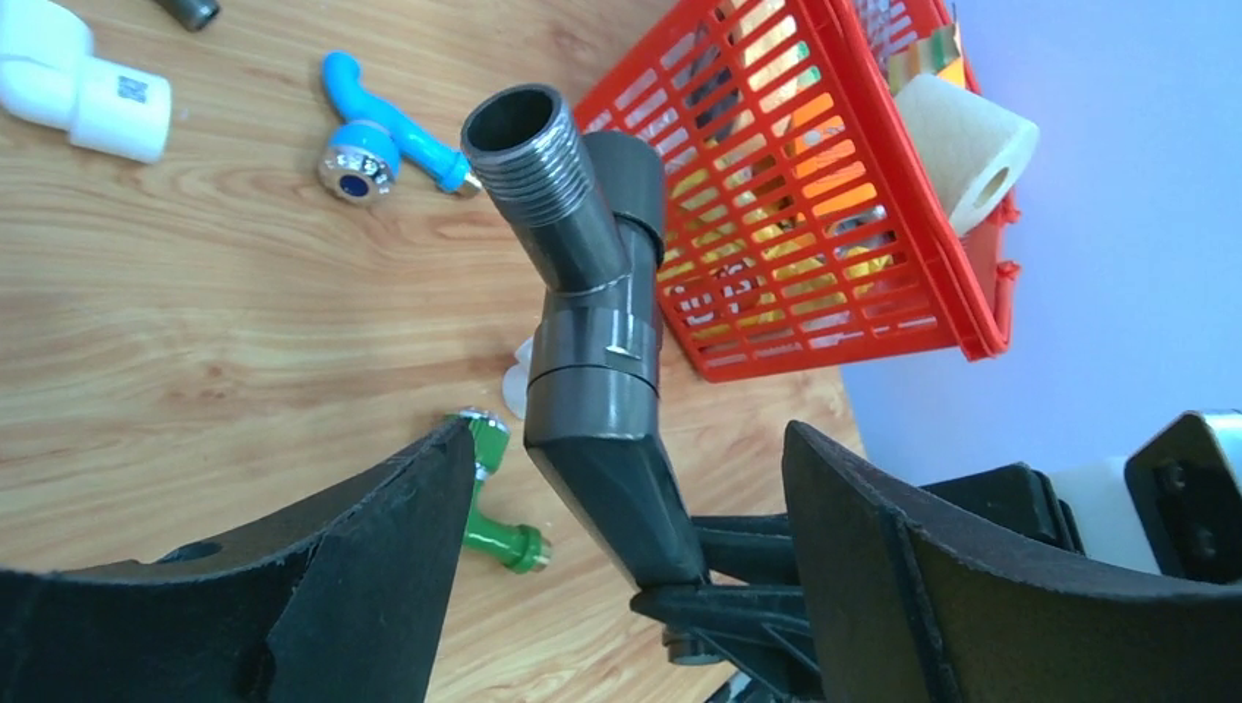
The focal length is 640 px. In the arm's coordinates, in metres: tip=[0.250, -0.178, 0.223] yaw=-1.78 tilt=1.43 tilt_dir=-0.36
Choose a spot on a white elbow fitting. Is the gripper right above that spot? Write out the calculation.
White elbow fitting: at (71, 91)
Where the gripper would land: (284, 547)
Error right in the picture ≈ -0.131 m
Error up in the picture ≈ 0.150 m
Picture right, in the arm's axes = (cos(yaw), sin(yaw)) = (cos(-1.78), sin(-1.78)) = (-0.208, -0.978)
Picture up, in the arm's axes = (-sin(yaw), cos(yaw)) = (0.978, -0.208)
Move = error right × picture right + error up × picture up = -0.131 × (-0.208, -0.978) + 0.150 × (0.978, -0.208) = (0.174, 0.097) m
New position = tip + move = (0.250, -0.178) + (0.174, 0.097) = (0.424, -0.081) m
Length of the move = √(0.174² + 0.097²) = 0.199 m
Lined up (within 0.02 m)? 0.199 ≥ 0.02, so no
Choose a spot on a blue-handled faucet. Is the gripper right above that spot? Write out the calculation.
Blue-handled faucet: at (377, 138)
Where the gripper would land: (284, 547)
Error right in the picture ≈ -0.019 m, ignoring height (the point only appears right of the landing spot because of the viewpoint)
Error up in the picture ≈ 0.208 m
Picture right, in the arm's axes = (cos(yaw), sin(yaw)) = (cos(-1.78), sin(-1.78)) = (-0.208, -0.978)
Picture up, in the arm's axes = (-sin(yaw), cos(yaw)) = (0.978, -0.208)
Move = error right × picture right + error up × picture up = -0.019 × (-0.208, -0.978) + 0.208 × (0.978, -0.208) = (0.207, -0.025) m
New position = tip + move = (0.250, -0.178) + (0.207, -0.025) = (0.457, -0.203) m
Length of the move = √(0.207² + (-0.025)²) = 0.209 m
Lined up (within 0.02 m)? 0.209 ≥ 0.02, so no
